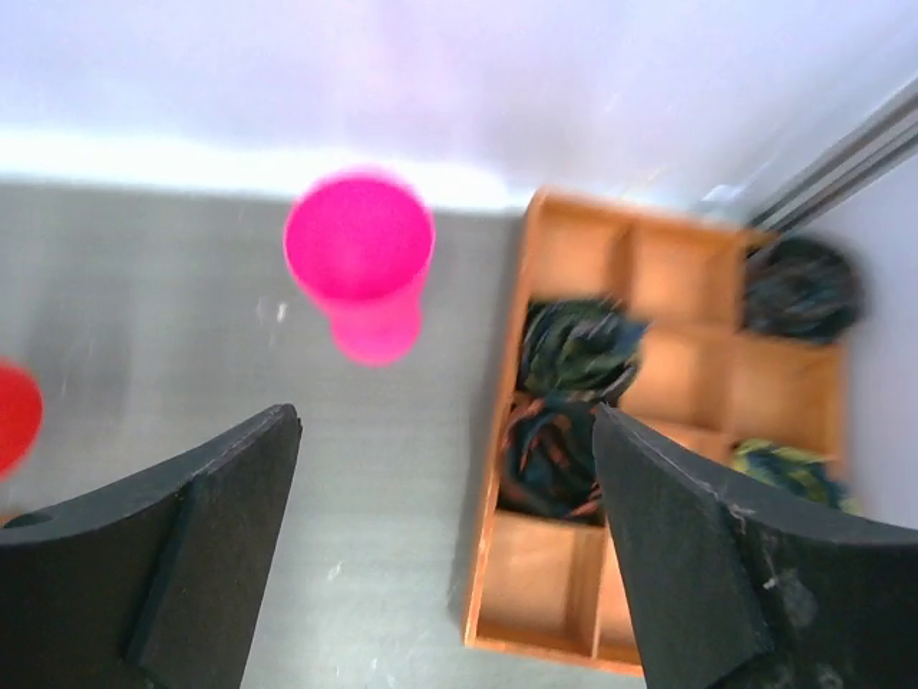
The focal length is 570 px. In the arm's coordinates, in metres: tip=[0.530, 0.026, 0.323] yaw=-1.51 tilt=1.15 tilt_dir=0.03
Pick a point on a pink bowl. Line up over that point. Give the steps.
Pink bowl: at (359, 236)
Spot straight below the gripper: (419, 481)
Offset right in the picture: about -0.043 m
Offset up in the picture: about 0.144 m
Picture right, in the arm's axes = (cos(yaw), sin(yaw)) = (cos(-1.51), sin(-1.51)) = (0.061, -0.998)
Picture up, in the arm's axes = (-sin(yaw), cos(yaw)) = (0.998, 0.061)
Move = offset right * picture right + offset up * picture up = -0.043 * (0.061, -0.998) + 0.144 * (0.998, 0.061) = (0.141, 0.052) m
Goal = tip + move = (0.530, 0.026) + (0.141, 0.052) = (0.671, 0.078) m
Distance to move = sqrt(0.141^2 + 0.052^2) = 0.150 m
Lined up to begin with (within 0.02 m)? 0.150 >= 0.02, so no
